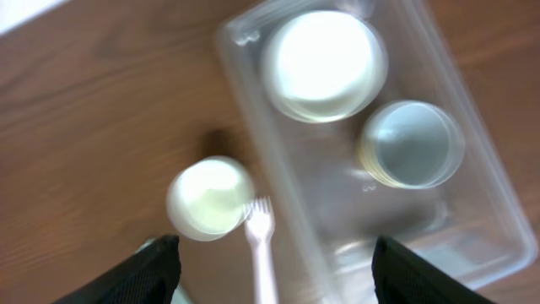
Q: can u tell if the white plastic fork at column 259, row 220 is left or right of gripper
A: Left, I think.
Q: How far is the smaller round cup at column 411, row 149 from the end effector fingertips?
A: Something like 20.1cm.
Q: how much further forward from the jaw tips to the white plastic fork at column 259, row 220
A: Roughly 20.8cm ahead of the tips.
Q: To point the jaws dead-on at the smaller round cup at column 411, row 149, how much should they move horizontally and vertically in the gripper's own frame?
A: Move the gripper 12.7cm to the right and 3.3cm down.
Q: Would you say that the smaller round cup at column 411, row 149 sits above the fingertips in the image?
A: Yes.
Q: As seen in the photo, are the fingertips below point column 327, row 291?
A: No.
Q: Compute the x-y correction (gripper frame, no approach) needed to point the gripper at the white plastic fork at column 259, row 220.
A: You'd move 1.5cm to the left and 16.2cm down.
